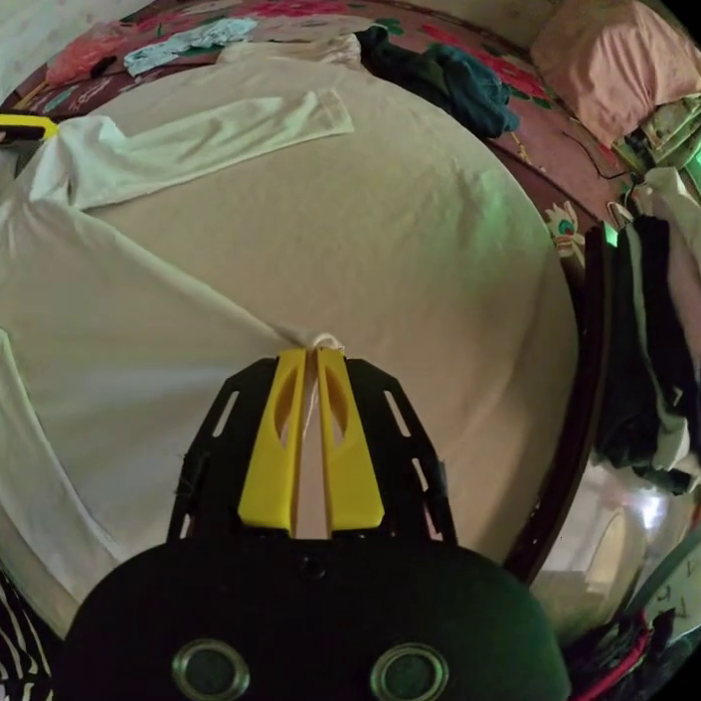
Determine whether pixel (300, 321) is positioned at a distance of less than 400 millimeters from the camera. Yes.
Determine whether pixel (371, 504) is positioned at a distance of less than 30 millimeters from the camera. No.
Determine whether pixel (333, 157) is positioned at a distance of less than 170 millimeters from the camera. No.
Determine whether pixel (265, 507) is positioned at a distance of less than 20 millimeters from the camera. No.
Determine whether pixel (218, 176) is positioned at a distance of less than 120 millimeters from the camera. No.
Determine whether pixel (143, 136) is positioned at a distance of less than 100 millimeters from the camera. No.
